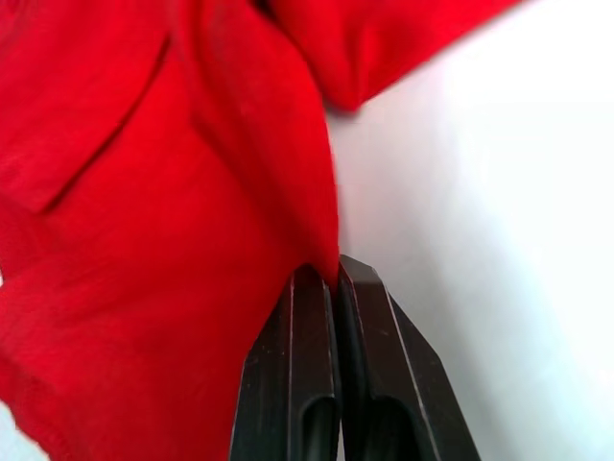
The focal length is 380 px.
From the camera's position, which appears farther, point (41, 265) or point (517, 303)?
point (41, 265)

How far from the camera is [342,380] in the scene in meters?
0.07

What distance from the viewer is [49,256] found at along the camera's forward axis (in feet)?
0.42

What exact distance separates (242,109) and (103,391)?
0.09 meters

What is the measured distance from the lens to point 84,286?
118 millimetres

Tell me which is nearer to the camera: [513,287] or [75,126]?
[513,287]

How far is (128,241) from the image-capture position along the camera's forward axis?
117mm

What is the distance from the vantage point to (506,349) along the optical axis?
8.6 centimetres

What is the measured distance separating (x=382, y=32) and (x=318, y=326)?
0.08 metres

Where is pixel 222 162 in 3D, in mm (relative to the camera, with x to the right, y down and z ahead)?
(-25, -19, 110)

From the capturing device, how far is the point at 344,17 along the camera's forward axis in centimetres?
10.1

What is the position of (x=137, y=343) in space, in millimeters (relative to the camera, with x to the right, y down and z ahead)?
(-48, 33, 106)

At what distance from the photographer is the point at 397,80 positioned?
0.338ft

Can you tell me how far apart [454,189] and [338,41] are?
5.0 cm

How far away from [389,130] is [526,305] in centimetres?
5.4

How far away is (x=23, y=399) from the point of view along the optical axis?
0.382ft

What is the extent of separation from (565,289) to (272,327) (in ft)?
0.22

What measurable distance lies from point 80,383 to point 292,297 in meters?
0.08

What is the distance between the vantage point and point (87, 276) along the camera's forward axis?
0.12 metres

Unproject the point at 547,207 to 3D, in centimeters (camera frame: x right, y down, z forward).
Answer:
(5.7, -0.5, 8.8)

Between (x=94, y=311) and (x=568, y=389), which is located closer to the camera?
(x=568, y=389)
